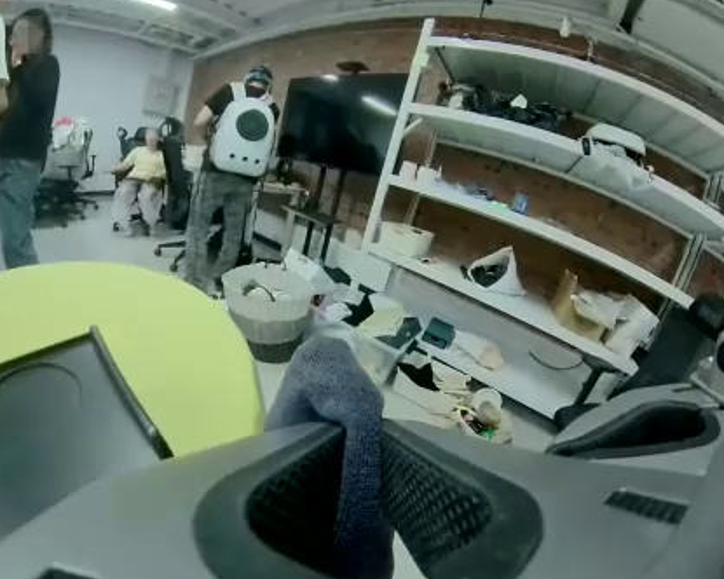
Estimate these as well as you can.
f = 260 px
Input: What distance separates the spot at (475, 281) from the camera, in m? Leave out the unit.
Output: 1.44
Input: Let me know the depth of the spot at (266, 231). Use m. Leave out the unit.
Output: 3.01
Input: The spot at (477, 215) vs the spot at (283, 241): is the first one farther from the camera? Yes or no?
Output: No.
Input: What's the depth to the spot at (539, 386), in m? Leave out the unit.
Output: 1.41
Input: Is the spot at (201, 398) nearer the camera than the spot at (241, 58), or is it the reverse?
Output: spot at (201, 398)
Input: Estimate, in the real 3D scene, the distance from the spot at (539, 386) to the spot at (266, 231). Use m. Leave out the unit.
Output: 3.05
